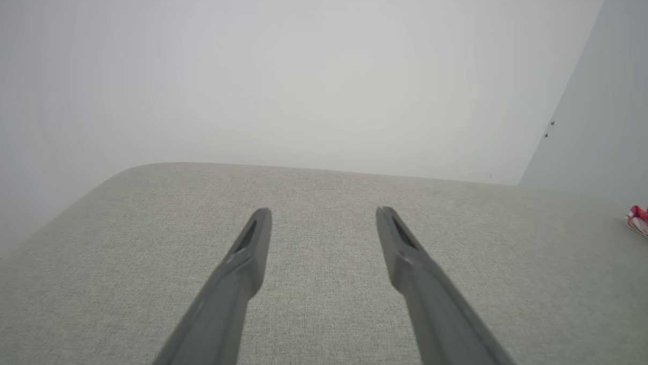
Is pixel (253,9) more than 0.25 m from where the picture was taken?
Yes.
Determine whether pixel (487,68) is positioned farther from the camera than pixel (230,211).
Yes.
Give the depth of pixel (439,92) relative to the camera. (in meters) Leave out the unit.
0.659
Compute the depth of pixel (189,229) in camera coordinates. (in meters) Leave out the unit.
0.329
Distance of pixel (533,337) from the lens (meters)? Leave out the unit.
0.243
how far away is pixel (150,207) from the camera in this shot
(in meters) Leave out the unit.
0.373
